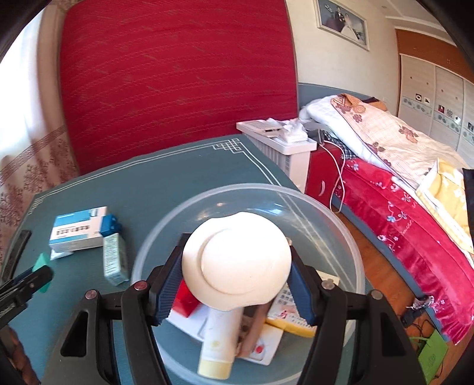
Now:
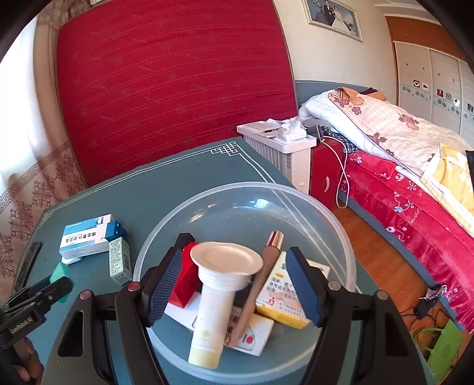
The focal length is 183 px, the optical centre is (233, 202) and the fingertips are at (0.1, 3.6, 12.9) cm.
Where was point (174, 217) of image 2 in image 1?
[179, 215]
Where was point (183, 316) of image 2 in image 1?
[187, 324]
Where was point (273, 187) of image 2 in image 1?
[280, 190]
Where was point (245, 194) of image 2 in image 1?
[252, 196]
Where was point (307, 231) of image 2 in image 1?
[314, 237]
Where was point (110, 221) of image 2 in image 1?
[105, 215]
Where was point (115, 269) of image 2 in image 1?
[111, 268]
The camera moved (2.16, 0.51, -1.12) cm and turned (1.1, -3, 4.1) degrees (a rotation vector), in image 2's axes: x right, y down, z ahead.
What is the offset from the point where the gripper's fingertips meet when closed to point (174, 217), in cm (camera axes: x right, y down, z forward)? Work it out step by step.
Same point in image 1: (179, 215)
Lens distortion: small
Corrected for the turn = (179, 215) rotated by (-1.1, 3, -4.1) degrees = (190, 222)
Parallax in x = 190 - 174 = 16 px
Pixels from centre = 190 - 233 = -43 px
Depth = (focal length * move right - pixels from centre * move ahead) / parallax = (183 * 2.16 - (-43) * (-1.12)) / 16 = (395.28 - 48.16) / 16 = 347.12 / 16 = 21.7 cm
Right of the camera: about -7.2 cm
Down from the camera: about 1.8 cm
From the fingertips = (right, down, depth) - fingertips = (-7.2, 1.8, 21.7) - (0.1, 3.6, 12.9) = (-7.3, -1.8, 8.8) cm
If I closed now, would that point be between the fingertips? no
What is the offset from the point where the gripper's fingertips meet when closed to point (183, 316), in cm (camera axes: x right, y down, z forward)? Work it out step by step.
Same point in image 1: (187, 324)
Lens distortion: too large to triangulate
Depth by eye: about 14.4 cm
Right of the camera: about -4.6 cm
Down from the camera: about 10.7 cm
From the fingertips = (right, down, depth) - fingertips = (-4.6, 10.7, 14.4) - (0.1, 3.6, 12.9) = (-4.7, 7.1, 1.5) cm
If I closed now, would that point be between the fingertips? no
